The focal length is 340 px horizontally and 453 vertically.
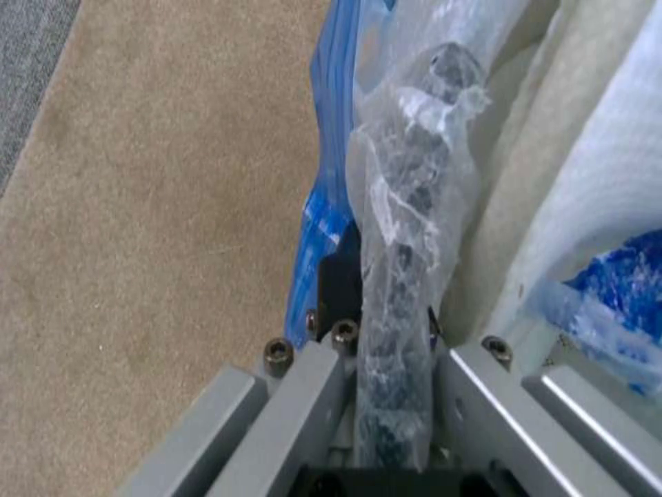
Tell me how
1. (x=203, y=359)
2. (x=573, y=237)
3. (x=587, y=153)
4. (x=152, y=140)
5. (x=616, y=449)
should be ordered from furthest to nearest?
(x=152, y=140)
(x=203, y=359)
(x=573, y=237)
(x=587, y=153)
(x=616, y=449)

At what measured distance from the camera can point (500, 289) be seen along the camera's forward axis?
11.0 centimetres

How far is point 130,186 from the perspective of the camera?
413 mm

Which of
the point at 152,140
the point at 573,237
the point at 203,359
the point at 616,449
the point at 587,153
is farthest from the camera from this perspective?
the point at 152,140

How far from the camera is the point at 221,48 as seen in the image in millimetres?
447

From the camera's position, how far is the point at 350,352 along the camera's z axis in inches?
4.13

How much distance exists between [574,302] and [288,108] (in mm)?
378

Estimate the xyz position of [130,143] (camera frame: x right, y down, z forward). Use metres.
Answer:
(-0.253, -0.102, 0.422)

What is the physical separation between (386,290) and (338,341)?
23mm

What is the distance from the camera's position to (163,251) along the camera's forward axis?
40.2 cm

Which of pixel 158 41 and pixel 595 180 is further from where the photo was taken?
pixel 158 41

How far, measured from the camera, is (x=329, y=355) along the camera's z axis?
0.09 meters

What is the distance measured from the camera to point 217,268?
0.40 metres

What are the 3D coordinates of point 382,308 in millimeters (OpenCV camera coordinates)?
(14, 12, 91)

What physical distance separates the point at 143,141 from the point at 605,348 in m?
0.47

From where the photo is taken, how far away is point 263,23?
0.46m

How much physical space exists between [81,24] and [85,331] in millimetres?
308

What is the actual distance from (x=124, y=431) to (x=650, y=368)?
439 mm

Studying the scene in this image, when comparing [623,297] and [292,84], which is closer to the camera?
[623,297]

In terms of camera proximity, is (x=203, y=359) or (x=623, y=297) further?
(x=203, y=359)

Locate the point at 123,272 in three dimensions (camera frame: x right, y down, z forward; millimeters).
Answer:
(-246, 19, 396)

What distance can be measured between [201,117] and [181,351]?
220 millimetres

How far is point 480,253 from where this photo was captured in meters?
0.11
